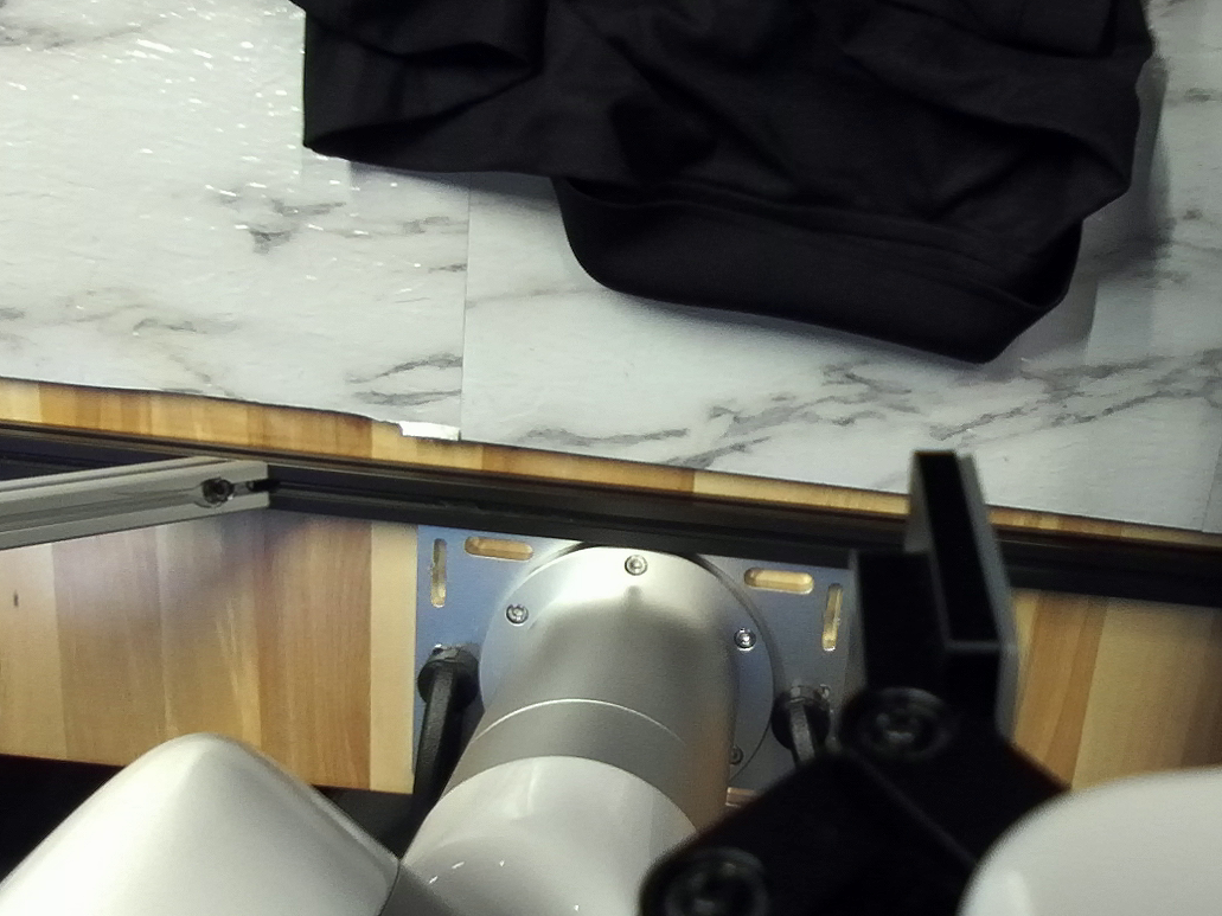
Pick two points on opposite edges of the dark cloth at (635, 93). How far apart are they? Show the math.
Physical size ≈ 29.3 cm
Edge pixels: (306, 93), (1134, 93)
Apparent size = 1134 − 306 = 828 px
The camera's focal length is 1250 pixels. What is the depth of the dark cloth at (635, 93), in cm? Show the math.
Depth = focal length × physical size / apparent size = 1250 × 29.3 / 828 = 44.2 cm
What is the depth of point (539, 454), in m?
0.51
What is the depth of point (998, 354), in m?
0.47
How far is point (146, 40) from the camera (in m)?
0.46
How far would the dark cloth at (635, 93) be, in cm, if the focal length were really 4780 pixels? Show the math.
Depth = focal length × physical size / apparent size = 4780 × 29.3 / 828 = 169.1 cm
